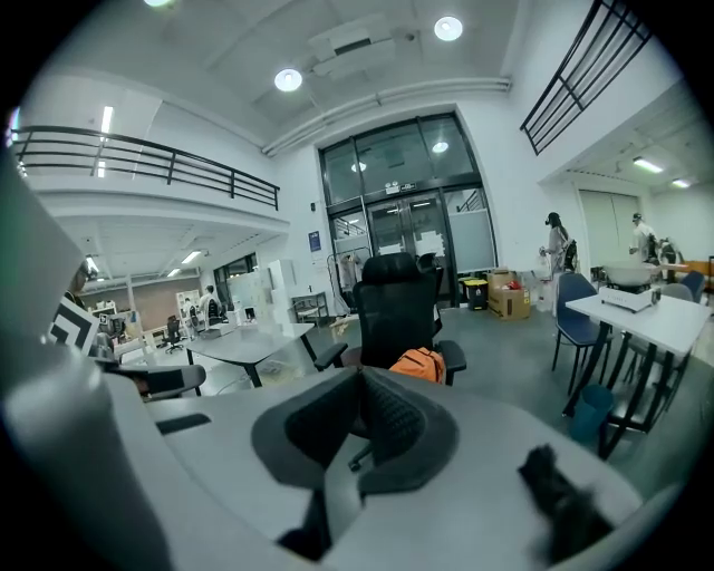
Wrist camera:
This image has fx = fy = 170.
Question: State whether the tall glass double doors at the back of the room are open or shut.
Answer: The glass double doors look shut.

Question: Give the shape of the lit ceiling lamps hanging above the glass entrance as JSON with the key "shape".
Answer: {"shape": "round"}

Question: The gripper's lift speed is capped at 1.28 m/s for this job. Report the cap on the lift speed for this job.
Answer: 1.28 m/s

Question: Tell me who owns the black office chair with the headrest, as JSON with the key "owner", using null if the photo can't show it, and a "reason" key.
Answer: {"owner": null, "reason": "The photo doesn't show who owns the chair."}

Question: What's the distance to point column 395, row 187 from the camera position? Tell me briefly.
Answer: It's about 324cm away.

Question: Of point column 437, row 337 and point column 415, row 321, which is a longer way from the camera? Tell me briefly.
Answer: Point column 437, row 337 is more distant.

Question: Compare the depth of the chair at column 396, row 296 and the bag at column 420, row 363; which is closer to the camera? Tell me briefly.
Answer: The bag is closest.

